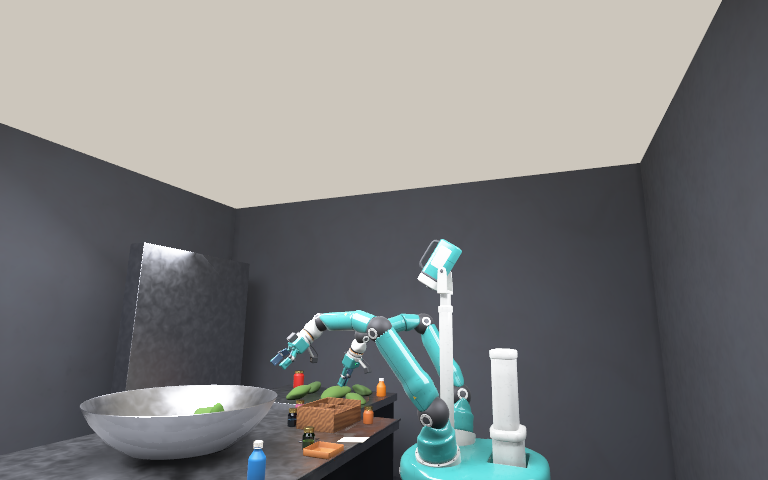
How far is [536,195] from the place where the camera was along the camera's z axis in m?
3.63

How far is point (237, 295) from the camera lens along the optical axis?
3.84 meters

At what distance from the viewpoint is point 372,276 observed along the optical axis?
4079 millimetres

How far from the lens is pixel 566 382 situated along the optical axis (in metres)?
3.28

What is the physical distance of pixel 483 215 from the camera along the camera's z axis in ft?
12.39

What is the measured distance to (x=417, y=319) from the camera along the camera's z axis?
186.9 centimetres

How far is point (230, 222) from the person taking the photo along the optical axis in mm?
4801

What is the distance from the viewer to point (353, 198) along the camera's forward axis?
4324 mm

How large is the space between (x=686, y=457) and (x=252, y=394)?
2.68 metres

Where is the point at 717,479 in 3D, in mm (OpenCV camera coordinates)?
(1678, 1205, 2106)

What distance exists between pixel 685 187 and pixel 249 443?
2601mm

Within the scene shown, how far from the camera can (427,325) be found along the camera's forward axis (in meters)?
1.86

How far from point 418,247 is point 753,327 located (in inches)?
102.47

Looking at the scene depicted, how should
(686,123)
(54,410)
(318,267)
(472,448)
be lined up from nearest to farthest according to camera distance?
(472,448) → (686,123) → (54,410) → (318,267)

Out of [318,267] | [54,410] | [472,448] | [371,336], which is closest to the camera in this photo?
[371,336]

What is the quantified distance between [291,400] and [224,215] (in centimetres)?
266.1

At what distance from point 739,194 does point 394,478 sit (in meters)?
3.23

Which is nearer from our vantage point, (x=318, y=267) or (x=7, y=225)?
(x=7, y=225)

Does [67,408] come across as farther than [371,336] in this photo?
Yes

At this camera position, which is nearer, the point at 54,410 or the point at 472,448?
the point at 472,448

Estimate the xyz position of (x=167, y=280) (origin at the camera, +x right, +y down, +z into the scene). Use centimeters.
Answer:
(-163.2, 30.5, 315.5)

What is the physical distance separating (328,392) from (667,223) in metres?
2.47

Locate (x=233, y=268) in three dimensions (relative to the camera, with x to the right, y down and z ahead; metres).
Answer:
(-1.371, 0.260, 3.813)
